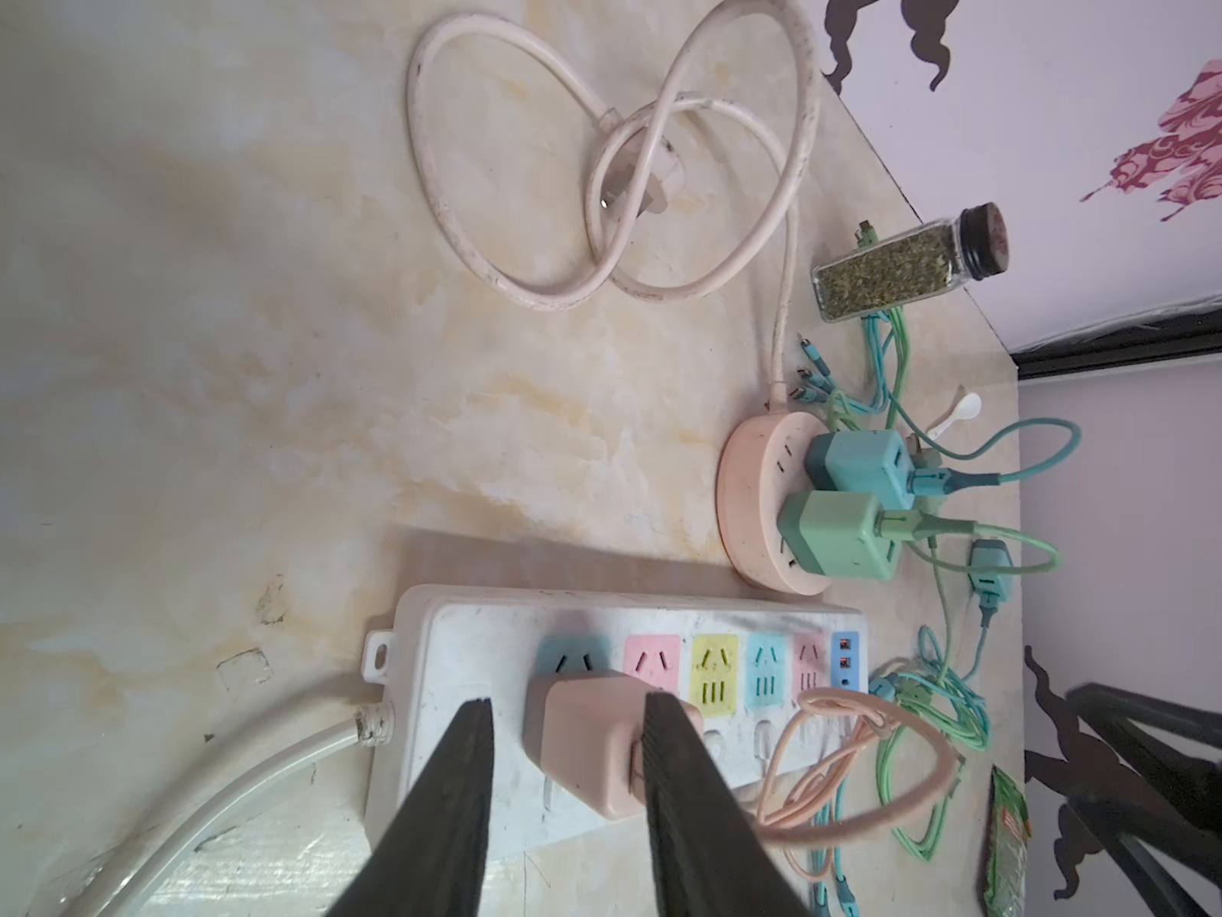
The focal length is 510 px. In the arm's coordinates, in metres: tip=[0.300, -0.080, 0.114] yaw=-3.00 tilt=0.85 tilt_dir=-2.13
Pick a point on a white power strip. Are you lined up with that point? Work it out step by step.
White power strip: pixel (732, 654)
Where the gripper would land if lowered straight down: (403, 644)
Gap right in the picture ~ 0.159 m
Gap up in the picture ~ -0.025 m
Picture right, in the arm's axes = (cos(yaw), sin(yaw)) = (cos(-3.00), sin(-3.00)) = (-0.990, -0.141)
Picture up, in the arm's axes = (-sin(yaw), cos(yaw)) = (0.141, -0.990)
Move = gap right * picture right + gap up * picture up = 0.159 * (-0.990, -0.141) + (-0.025) * (0.141, -0.990) = (-0.161, 0.002) m
Goal = tip + move = (0.300, -0.080) + (-0.161, 0.002) = (0.139, -0.078) m
Distance to move = sqrt((-0.161)**2 + 0.002**2) = 0.161 m
Lined up (within 0.02 m)? 0.161 >= 0.02, so no
